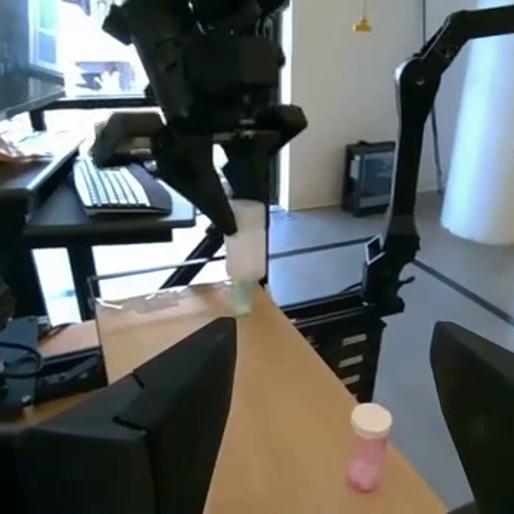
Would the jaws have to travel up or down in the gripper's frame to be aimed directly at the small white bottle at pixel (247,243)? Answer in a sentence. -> Move the gripper down.
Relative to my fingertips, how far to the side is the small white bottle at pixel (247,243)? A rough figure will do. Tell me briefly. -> Probably 51 mm to the left.
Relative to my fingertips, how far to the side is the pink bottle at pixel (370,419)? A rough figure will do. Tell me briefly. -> Probably 41 mm to the right.
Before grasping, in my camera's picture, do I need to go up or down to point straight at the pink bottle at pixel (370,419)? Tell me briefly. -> Down, as the camera sees it.
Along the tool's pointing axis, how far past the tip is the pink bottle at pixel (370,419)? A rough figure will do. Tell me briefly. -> Around 158 mm to go.
